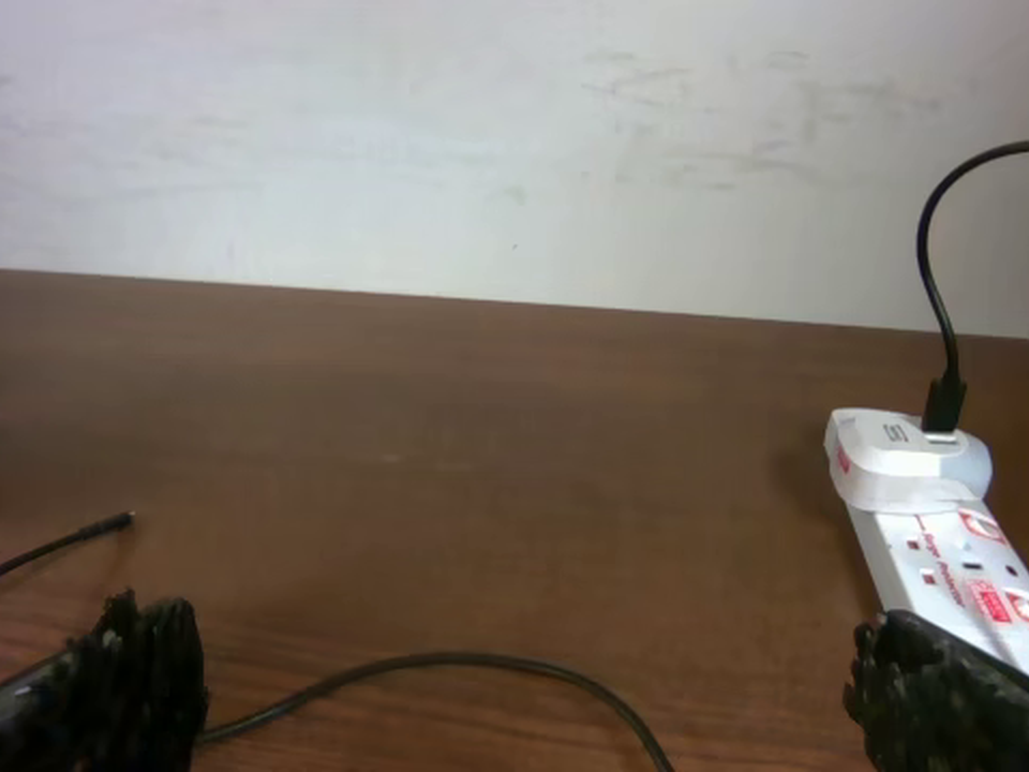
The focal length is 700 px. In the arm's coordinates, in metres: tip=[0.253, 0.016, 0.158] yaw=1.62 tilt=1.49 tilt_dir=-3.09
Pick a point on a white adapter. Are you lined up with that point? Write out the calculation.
White adapter: pixel (912, 481)
Going straight down, the gripper lands: below the image
Offset right in the image ≈ 0.179 m
Offset up in the image ≈ 0.206 m
Image right, in the arm's axes = (cos(yaw), sin(yaw)) = (cos(1.62), sin(1.62)) = (-0.049, 0.999)
Image up, in the arm's axes = (-sin(yaw), cos(yaw)) = (-0.999, -0.049)
Move = offset right · image right + offset up · image up = 0.179 · (-0.049, 0.999) + 0.206 · (-0.999, -0.049) = (-0.215, 0.169) m
New position = tip + move = (0.253, 0.016) + (-0.215, 0.169) = (0.038, 0.185) m
Distance to move = √((-0.215)² + 0.169²) = 0.273 m
Lined up (within 0.02 m)? 0.273 ≥ 0.02, so no
